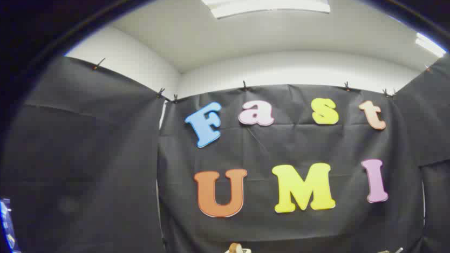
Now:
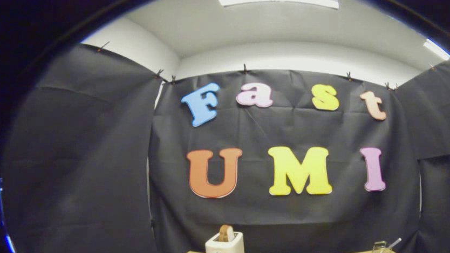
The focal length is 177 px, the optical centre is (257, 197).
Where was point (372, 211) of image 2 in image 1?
[375, 221]
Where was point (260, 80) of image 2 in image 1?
[260, 97]
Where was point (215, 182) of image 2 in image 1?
[223, 202]
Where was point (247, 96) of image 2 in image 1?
[248, 115]
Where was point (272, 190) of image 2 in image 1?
[277, 208]
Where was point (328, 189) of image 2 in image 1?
[331, 204]
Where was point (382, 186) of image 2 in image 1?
[384, 197]
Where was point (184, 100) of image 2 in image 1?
[188, 120]
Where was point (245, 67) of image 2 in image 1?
[244, 84]
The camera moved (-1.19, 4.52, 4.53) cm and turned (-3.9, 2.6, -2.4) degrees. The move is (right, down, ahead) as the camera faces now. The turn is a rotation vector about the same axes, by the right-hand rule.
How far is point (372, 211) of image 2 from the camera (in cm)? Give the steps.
Same point in image 1: (375, 221)
Lens distortion: too large to triangulate
Depth by eye ≈ 88.4 cm
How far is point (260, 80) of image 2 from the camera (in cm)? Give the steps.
Same point in image 1: (260, 97)
Lens distortion: too large to triangulate
Depth by eye ≈ 94.3 cm
